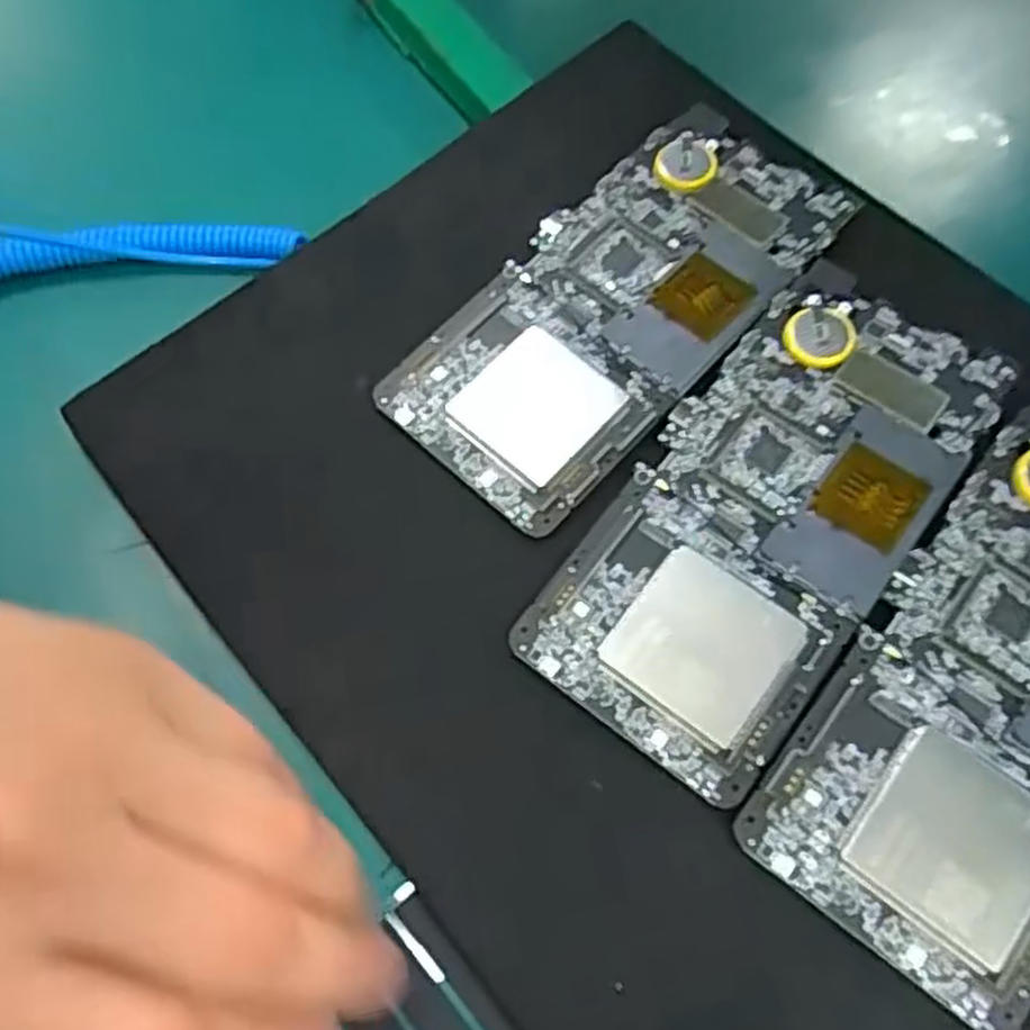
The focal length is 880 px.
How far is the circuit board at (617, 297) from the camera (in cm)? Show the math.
Endpoints: (762, 152), (451, 473)
Physical span: about 14.0 cm
Span in pixels = sqrt((762 - 451)^2 + (473 - 152)^2) = 447 px
Depth = focal length * physical span / span in pixels = 880 * 14.0 / 447 = 27.6 cm
